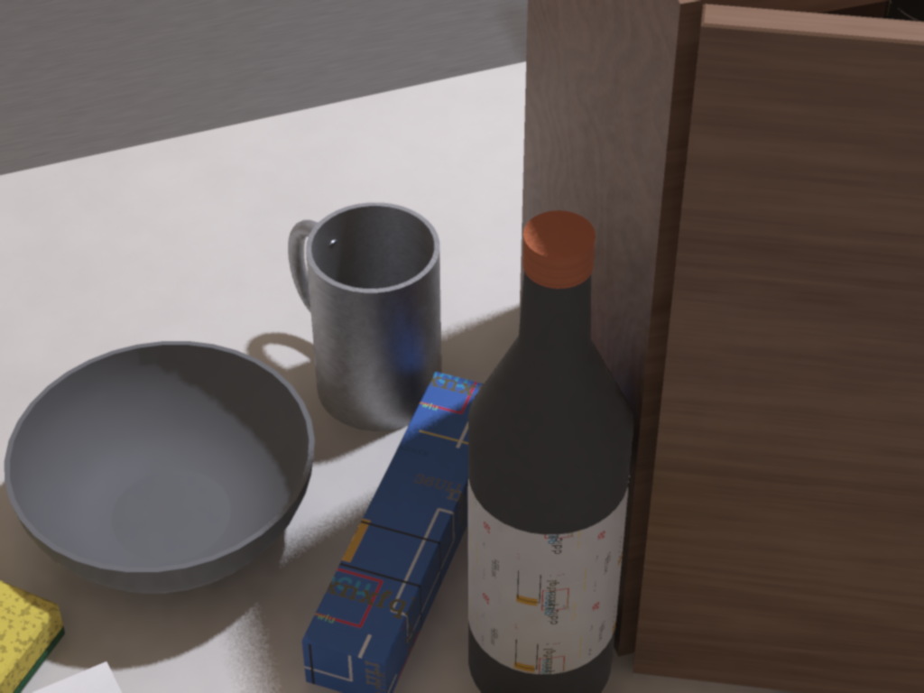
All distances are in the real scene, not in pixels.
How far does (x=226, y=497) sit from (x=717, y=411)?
34.4 cm

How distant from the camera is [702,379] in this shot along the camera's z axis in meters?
0.839

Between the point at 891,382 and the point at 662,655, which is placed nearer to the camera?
the point at 891,382

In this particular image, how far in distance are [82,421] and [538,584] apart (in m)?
0.321

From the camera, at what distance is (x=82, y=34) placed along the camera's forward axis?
2.943 m

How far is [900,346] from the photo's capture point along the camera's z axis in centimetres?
80.7

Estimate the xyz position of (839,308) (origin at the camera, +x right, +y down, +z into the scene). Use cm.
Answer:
(15.7, -1.6, 79.7)

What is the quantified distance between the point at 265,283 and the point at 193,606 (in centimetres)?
25.5

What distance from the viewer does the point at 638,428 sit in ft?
2.906

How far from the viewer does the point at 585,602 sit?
921 millimetres

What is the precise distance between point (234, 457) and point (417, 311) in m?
0.138

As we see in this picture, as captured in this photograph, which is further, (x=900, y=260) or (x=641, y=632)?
(x=641, y=632)

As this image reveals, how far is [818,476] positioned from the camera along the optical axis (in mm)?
872

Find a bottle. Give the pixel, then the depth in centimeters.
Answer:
[548,484], 85.2 centimeters

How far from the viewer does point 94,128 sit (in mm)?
2782

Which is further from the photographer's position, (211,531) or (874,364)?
(211,531)

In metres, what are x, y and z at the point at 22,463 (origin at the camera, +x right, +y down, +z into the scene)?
(-0.241, 0.064, 1.049)

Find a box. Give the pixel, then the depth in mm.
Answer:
(397, 550), 1013 mm

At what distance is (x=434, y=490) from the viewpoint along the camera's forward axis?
1.043 metres
